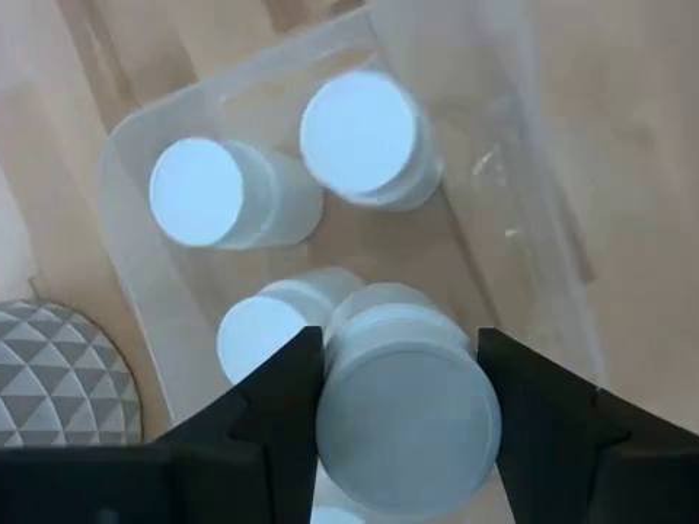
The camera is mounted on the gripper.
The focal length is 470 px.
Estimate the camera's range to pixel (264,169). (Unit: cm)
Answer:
I'd say 16.0 centimeters.
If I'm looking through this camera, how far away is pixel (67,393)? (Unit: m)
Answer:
It's 0.214 meters away.
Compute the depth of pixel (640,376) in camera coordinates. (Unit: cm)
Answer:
Depth: 19.4 centimeters.
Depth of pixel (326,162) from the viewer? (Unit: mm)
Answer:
139 millimeters or so.
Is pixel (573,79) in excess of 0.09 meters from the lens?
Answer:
Yes
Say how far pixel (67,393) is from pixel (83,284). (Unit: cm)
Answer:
About 6.7 centimeters.
